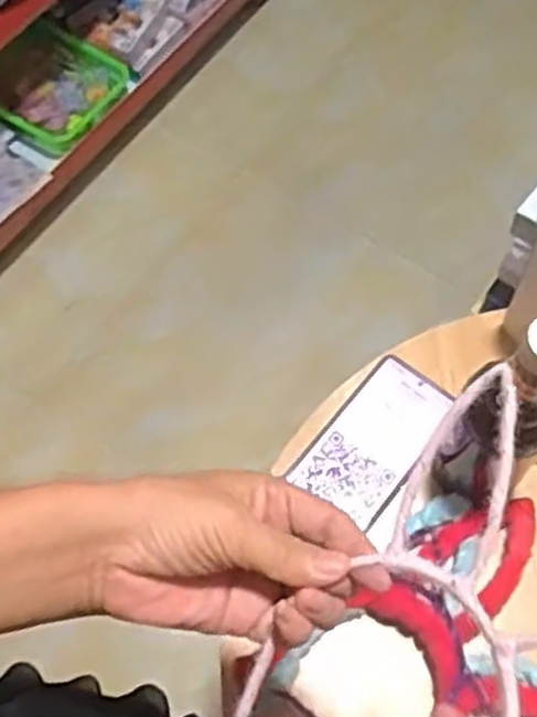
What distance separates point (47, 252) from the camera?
5.072ft

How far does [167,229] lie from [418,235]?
0.453m

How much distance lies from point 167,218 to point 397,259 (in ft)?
1.392

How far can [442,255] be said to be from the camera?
150.6 centimetres

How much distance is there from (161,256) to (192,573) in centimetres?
122.8

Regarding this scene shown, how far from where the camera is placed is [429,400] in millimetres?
710

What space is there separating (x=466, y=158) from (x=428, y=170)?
7.9 cm

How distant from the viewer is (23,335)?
1509 millimetres

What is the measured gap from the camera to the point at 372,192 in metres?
1.595

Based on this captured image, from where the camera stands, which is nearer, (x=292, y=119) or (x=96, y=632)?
(x=96, y=632)

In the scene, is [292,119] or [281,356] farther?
[292,119]

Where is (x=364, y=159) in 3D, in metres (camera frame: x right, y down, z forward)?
(0.183, -0.377, 1.633)

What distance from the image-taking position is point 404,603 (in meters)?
0.617

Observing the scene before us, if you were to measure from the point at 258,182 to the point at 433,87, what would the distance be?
0.405 metres

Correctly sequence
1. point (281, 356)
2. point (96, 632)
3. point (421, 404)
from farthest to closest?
point (281, 356) → point (96, 632) → point (421, 404)

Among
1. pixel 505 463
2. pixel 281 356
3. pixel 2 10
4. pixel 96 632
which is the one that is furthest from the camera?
pixel 281 356

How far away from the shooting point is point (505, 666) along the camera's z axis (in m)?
0.337

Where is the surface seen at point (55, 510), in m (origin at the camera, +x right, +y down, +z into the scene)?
(-0.091, 0.066, 0.381)

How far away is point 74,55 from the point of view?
157.1 cm

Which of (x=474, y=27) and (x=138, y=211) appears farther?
(x=474, y=27)

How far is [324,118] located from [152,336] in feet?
1.786

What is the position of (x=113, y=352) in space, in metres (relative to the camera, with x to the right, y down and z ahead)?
(-0.263, -0.010, 1.501)

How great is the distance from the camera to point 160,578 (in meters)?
0.376
